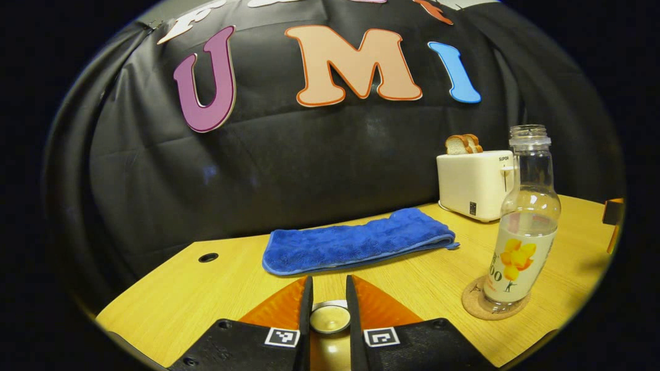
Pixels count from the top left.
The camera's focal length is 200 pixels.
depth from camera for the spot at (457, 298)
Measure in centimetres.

15.2 centimetres.

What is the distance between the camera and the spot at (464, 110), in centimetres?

47.5 centimetres.

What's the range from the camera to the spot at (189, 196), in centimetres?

45.1 centimetres.

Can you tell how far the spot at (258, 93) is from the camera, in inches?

16.6 inches.

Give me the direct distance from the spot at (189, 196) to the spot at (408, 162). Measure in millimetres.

611 millimetres.

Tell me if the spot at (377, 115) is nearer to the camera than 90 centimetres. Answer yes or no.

Yes.

